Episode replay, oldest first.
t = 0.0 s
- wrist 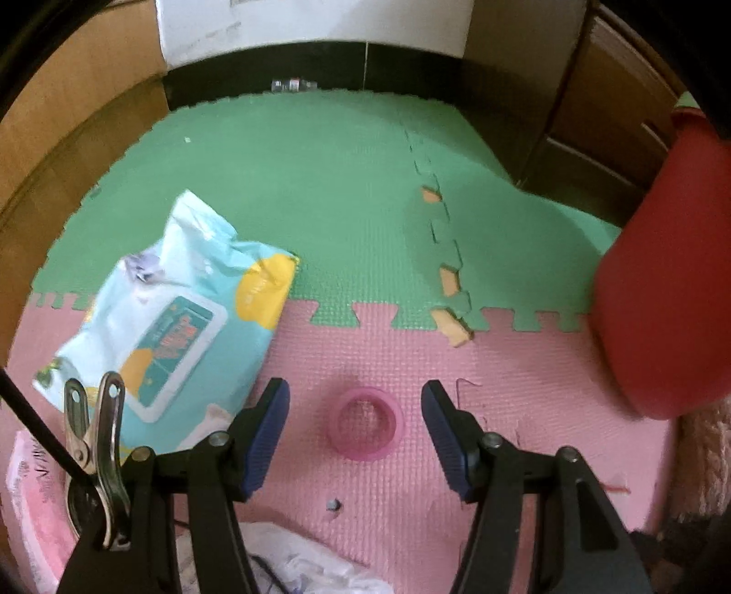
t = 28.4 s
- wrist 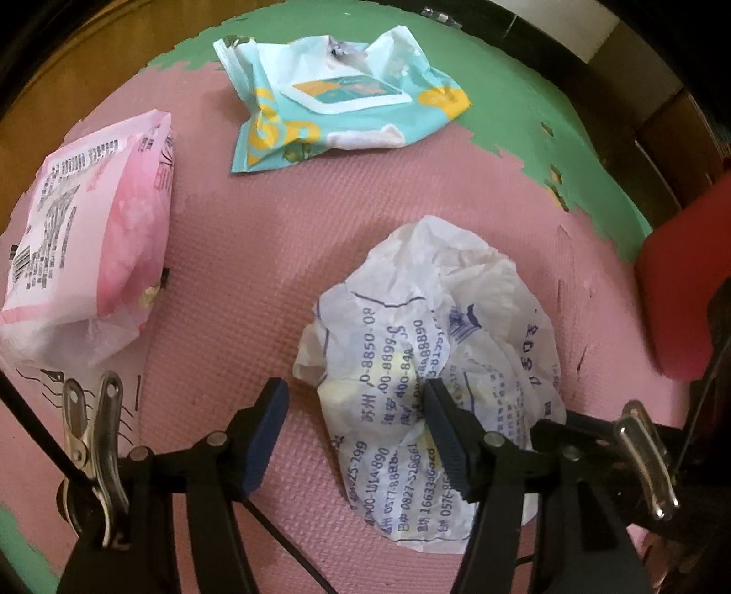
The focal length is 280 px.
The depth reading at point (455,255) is 129 mm.
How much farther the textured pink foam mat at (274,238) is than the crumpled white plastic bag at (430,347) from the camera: 27 mm.
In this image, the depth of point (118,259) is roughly 77 mm.
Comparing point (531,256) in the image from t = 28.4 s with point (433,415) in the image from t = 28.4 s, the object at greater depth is point (531,256) in the image from t = 28.4 s.
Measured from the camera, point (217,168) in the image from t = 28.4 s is 150 mm away.
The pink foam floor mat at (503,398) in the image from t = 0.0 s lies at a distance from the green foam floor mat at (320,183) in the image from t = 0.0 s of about 265 mm.
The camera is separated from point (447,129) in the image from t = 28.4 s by 196 mm.
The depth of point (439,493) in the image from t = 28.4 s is 103 mm.
